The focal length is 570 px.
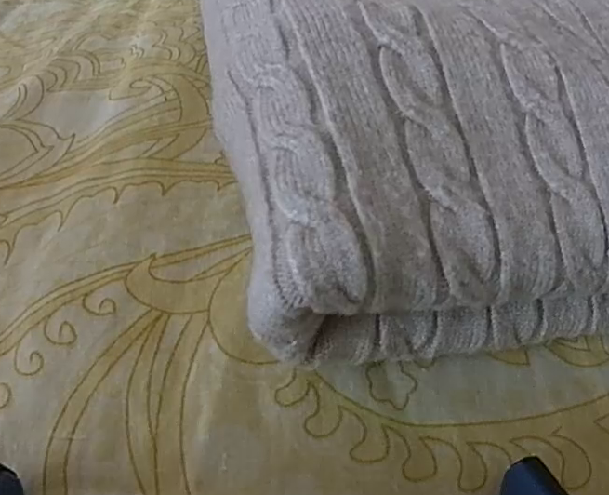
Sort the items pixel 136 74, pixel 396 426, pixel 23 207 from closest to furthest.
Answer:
pixel 396 426 → pixel 23 207 → pixel 136 74

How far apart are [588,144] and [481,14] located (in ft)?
0.145

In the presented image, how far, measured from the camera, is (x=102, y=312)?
0.134 m

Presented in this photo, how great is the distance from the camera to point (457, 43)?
0.123 meters

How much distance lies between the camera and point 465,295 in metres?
0.107

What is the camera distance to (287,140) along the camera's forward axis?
0.111 metres

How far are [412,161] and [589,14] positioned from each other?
93 millimetres

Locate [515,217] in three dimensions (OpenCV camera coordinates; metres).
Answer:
(0.042, -0.007, 0.109)

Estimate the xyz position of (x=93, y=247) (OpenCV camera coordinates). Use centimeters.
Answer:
(-5.7, -0.1, 14.8)

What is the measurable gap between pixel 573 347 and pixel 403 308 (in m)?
0.061

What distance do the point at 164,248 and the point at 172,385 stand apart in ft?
0.133

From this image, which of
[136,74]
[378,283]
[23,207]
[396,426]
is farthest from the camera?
[136,74]

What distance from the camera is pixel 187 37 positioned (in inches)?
8.51

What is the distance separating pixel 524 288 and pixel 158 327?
0.083m

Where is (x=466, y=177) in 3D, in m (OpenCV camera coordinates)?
(0.032, -0.014, 0.110)

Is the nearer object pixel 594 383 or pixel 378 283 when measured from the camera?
pixel 378 283

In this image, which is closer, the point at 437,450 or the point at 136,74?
the point at 437,450

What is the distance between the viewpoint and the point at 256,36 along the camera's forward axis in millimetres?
129

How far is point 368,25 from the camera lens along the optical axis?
0.126m

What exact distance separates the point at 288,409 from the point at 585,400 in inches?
2.89

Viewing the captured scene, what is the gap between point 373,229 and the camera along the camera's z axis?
0.333ft

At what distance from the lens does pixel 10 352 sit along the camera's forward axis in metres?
0.124
